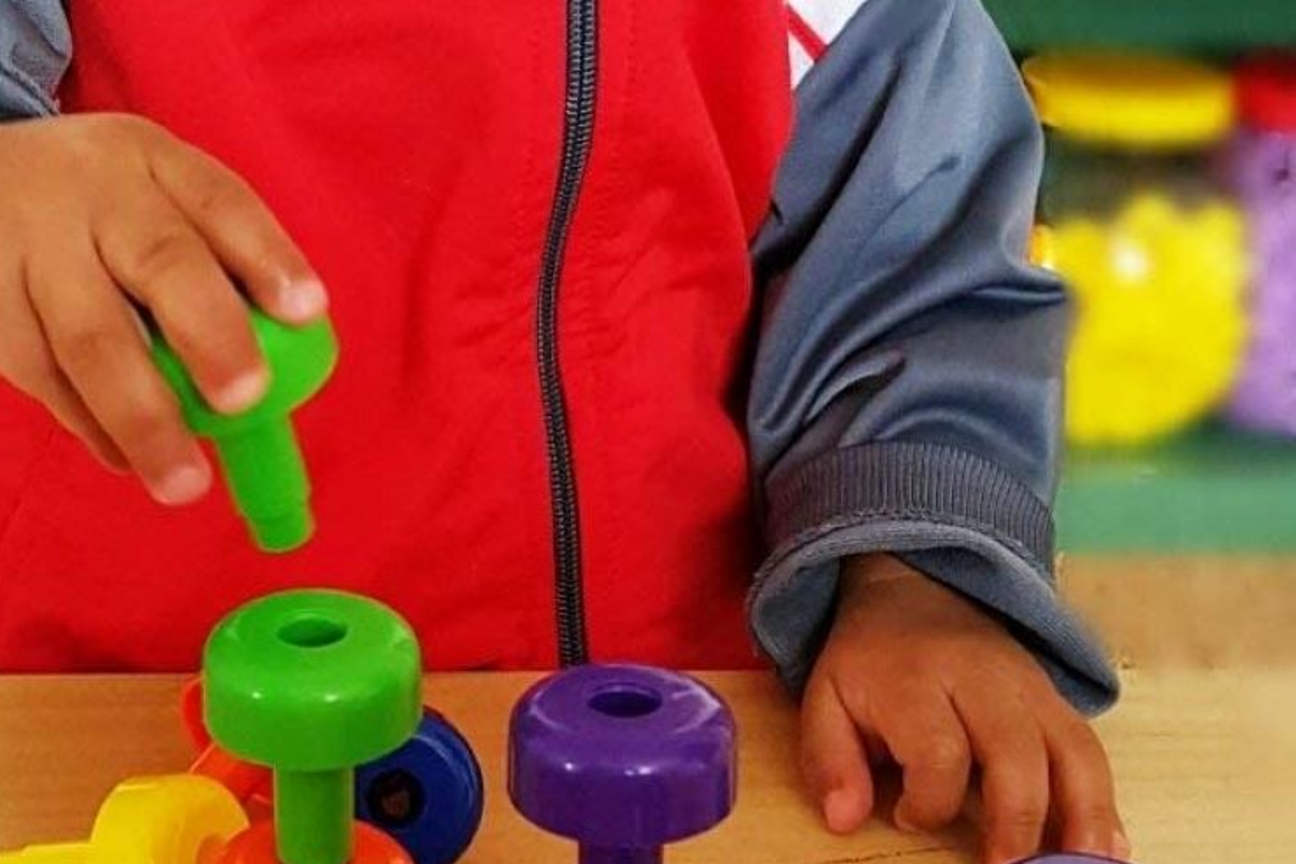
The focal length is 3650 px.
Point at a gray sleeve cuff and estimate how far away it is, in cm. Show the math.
Pixel: (929, 538)
Edges: (768, 517), (1098, 643)
Span in the image = √((1098 − 768)² + (643 − 517)²) = 353 px
True span ≈ 7.2 cm
Distance = focal length × true span ÷ span in the image = 3650 × 7.2 ÷ 353 = 74.4 cm
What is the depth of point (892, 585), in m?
0.741
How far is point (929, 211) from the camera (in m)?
0.797
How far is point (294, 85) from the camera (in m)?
0.745
